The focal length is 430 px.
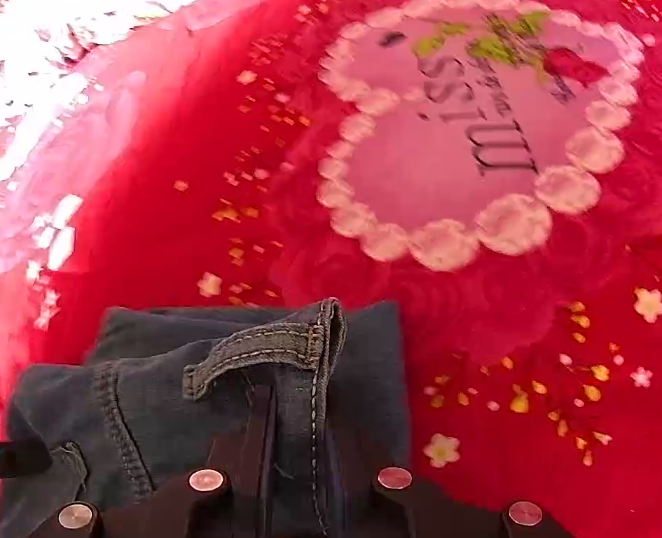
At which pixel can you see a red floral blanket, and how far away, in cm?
(600, 466), 12.1 cm

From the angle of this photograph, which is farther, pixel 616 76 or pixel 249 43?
pixel 249 43

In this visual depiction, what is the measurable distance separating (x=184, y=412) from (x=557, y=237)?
0.540ft

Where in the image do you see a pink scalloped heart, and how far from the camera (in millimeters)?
(474, 129), 210 millimeters

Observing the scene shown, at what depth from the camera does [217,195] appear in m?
0.26

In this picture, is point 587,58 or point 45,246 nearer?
point 587,58

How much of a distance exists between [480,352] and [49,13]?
72.8cm

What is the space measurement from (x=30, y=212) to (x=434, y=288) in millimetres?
428

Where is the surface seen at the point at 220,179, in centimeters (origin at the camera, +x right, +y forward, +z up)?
(-7.1, 26.9, 5.8)

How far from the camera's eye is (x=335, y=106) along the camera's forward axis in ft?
0.85

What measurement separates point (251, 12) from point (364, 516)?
45.2 cm

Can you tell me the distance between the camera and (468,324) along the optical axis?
0.547 feet

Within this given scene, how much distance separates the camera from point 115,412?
0.16 meters

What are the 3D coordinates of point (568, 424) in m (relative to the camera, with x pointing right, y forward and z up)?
(0.088, 0.133, -0.055)

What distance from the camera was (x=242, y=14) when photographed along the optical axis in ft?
1.29

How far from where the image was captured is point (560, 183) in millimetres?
177

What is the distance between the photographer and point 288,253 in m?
0.22

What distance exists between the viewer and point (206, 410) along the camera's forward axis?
13.9 cm

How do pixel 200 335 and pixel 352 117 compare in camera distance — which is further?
pixel 352 117
